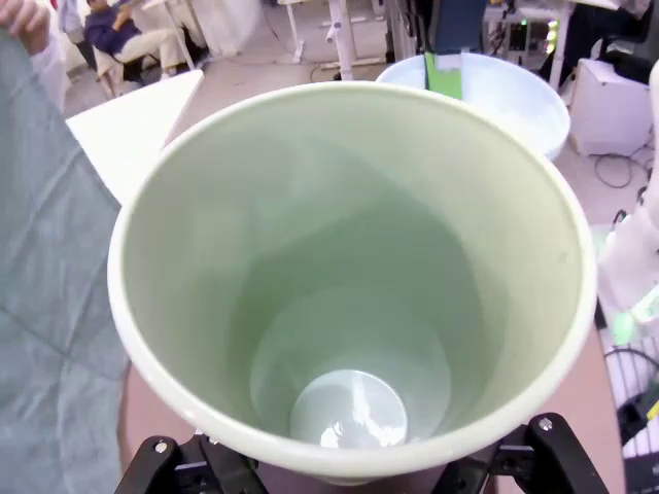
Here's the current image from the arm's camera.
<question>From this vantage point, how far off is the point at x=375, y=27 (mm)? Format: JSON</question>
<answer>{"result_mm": 3094}</answer>
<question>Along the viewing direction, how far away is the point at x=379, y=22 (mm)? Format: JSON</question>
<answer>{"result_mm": 3163}</answer>
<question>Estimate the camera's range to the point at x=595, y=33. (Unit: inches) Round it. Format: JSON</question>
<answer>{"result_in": 62}</answer>
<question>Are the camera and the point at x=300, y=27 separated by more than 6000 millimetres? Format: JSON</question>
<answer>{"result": false}</answer>
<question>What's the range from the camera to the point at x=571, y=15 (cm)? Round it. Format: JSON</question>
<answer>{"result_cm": 155}</answer>
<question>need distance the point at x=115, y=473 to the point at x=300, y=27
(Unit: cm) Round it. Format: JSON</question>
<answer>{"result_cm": 430}</answer>
